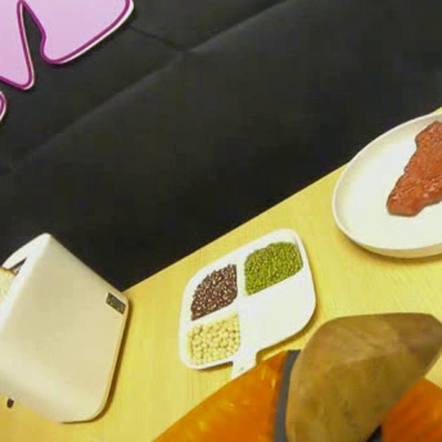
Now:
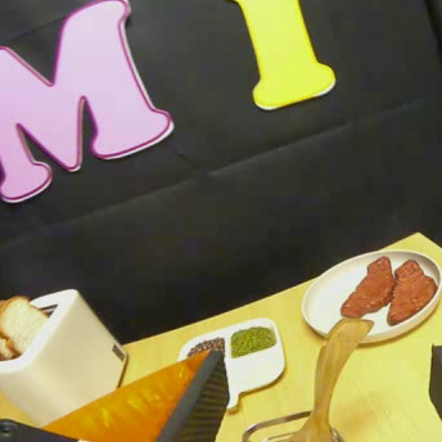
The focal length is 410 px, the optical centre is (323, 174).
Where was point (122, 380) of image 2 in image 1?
[126, 344]
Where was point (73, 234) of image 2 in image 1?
[49, 161]
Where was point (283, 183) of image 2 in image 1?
[289, 50]
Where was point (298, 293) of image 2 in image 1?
[327, 187]
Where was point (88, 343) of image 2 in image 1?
[67, 302]
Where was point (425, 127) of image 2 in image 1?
out of view
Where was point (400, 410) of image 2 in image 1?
out of view
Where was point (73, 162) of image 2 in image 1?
[27, 78]
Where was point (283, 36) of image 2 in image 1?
out of view
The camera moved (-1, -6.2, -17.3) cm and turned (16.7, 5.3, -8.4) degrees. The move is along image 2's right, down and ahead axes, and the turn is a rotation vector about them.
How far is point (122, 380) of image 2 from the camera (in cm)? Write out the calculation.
Same point in image 1: (126, 344)
Lens distortion: too large to triangulate
Estimated depth ≈ 50.6 cm
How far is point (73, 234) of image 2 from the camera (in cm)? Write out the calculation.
Same point in image 1: (49, 161)
Lens distortion: too large to triangulate
Estimated depth ≈ 64.3 cm
